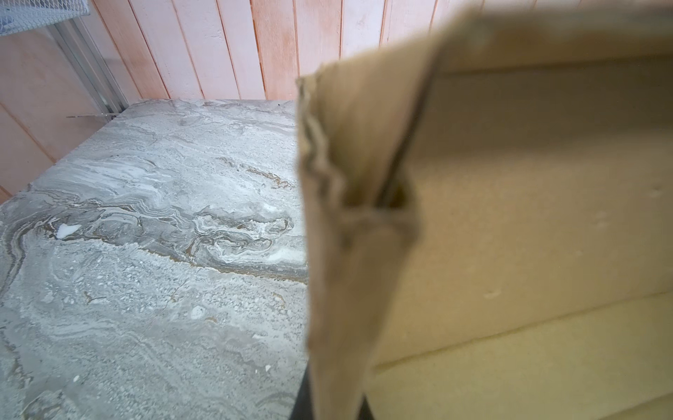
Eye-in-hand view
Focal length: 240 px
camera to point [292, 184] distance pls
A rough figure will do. ~28 cm
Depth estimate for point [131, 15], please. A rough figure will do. ~37 cm
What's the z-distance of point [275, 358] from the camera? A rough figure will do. ~16 cm
